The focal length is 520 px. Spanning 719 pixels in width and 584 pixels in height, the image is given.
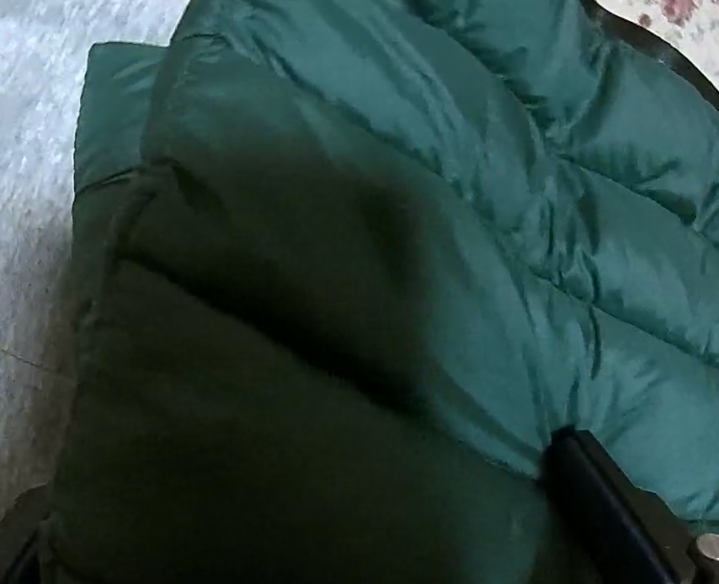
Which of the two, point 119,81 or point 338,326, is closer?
point 338,326

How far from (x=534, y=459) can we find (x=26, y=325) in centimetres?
12.3

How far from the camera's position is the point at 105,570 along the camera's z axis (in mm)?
59

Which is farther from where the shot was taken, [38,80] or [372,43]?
[38,80]

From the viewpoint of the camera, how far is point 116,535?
0.200 ft

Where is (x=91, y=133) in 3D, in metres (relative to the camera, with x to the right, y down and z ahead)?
(-0.062, -0.037, 0.106)

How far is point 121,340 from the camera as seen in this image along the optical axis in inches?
2.85

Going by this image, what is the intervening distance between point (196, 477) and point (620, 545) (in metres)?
0.07

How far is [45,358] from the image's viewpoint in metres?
0.11

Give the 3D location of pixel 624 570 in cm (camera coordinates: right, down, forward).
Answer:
(4.8, 4.9, 7.4)

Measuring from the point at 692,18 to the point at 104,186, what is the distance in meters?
0.29

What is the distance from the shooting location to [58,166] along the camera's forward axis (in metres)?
0.13

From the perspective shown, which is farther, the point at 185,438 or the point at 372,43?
the point at 372,43

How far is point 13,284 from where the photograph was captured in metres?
0.11

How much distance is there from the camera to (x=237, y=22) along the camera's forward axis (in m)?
0.10

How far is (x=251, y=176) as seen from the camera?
85mm

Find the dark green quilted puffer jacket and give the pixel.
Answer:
(388,269)

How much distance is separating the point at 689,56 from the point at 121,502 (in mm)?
315
